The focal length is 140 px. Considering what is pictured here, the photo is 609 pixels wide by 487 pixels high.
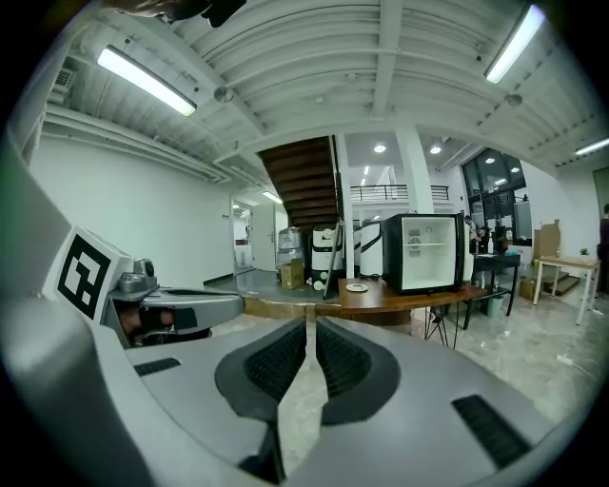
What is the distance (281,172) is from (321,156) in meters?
1.138

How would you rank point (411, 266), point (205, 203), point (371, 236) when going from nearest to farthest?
point (411, 266) < point (371, 236) < point (205, 203)

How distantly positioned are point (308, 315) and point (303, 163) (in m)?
3.299

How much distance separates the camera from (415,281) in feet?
3.328

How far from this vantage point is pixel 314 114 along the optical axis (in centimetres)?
216.9

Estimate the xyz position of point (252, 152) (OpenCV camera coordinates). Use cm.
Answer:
(-117.2, -207.4, 281.3)

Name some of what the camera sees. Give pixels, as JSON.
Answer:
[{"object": "plate", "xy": [357, 287]}]

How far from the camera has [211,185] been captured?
12.271 feet

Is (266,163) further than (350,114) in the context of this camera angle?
Yes

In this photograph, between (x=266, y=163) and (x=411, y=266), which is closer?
(x=411, y=266)

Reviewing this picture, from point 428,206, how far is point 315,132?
2.373 meters

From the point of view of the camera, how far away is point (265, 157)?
3.129 meters

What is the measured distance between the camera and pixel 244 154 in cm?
282.2

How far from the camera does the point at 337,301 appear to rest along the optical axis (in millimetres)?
2373

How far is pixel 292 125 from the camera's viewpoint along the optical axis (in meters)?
2.299

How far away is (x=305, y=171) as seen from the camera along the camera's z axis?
3399 mm

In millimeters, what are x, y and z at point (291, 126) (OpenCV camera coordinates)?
(-254, -2262, 2306)

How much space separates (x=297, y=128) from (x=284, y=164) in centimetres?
106.1
